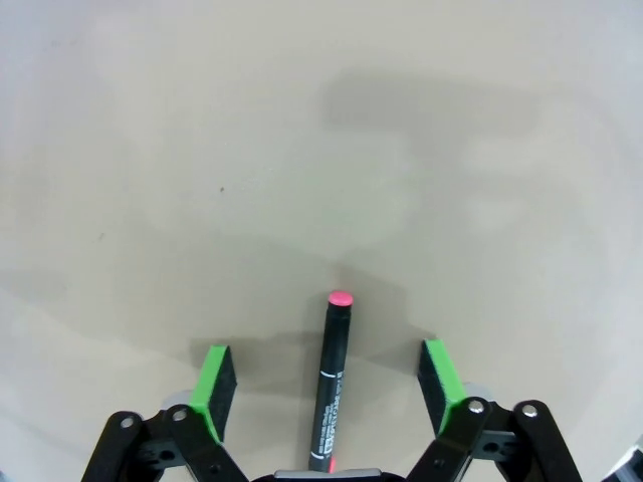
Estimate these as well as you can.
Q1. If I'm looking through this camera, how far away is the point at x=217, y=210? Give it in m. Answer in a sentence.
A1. The camera is 0.133 m from the point at x=217, y=210.

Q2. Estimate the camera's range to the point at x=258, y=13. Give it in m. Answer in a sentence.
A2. The camera is 0.110 m from the point at x=258, y=13.

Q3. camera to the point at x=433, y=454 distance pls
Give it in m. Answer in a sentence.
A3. It's roughly 0.078 m from the lens.

